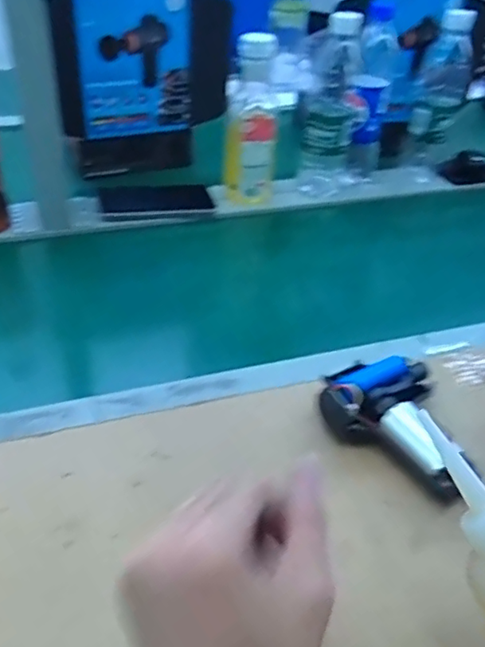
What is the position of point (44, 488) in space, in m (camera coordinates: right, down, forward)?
(-0.146, 0.121, 0.407)

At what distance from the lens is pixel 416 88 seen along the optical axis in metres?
0.90

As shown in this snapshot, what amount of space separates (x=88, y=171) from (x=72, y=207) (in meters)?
0.14

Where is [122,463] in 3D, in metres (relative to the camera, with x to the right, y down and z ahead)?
(-0.093, 0.108, 0.428)

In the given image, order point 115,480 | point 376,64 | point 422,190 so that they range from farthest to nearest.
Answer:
point 422,190 → point 376,64 → point 115,480

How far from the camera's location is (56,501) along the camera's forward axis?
15.60 inches

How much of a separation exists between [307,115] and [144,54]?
23.3 centimetres

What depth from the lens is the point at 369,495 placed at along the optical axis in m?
0.43

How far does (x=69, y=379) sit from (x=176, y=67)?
1.590ft

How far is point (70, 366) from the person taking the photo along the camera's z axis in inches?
34.38

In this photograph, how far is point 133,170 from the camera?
2.923ft

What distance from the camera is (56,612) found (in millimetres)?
331

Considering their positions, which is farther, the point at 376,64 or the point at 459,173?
the point at 459,173

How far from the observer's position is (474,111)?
1.24 m

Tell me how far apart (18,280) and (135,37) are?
357 mm

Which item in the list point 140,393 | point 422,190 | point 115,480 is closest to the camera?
point 115,480

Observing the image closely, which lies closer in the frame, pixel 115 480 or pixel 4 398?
pixel 115 480

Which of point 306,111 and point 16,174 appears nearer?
point 16,174

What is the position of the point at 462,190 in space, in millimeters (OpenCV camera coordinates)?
(345, -209, 928)

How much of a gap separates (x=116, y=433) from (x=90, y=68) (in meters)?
0.54

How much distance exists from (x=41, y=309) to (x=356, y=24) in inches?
21.86

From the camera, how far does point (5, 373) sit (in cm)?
82.5

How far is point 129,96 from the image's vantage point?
805 mm
